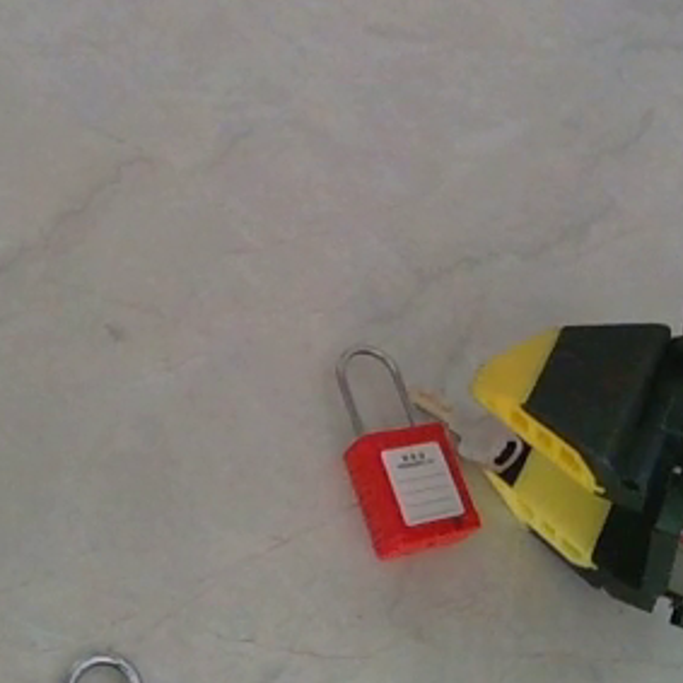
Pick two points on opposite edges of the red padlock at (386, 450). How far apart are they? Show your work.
True size ≈ 4.3 cm
Edges: (345, 464), (446, 430)
Size in the image = √((446 − 345)² + (464 − 430)²) = 107 px
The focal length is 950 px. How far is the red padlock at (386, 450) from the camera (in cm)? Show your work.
Distance from the camera = focal length × true size ÷ size in the image = 950 × 4.3 ÷ 107 = 38.2 cm
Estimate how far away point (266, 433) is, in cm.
37.6
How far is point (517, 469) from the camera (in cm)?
38.4
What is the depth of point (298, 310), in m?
0.41
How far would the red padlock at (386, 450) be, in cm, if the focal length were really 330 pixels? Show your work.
Distance from the camera = focal length × true size ÷ size in the image = 330 × 4.3 ÷ 107 = 13.3 cm
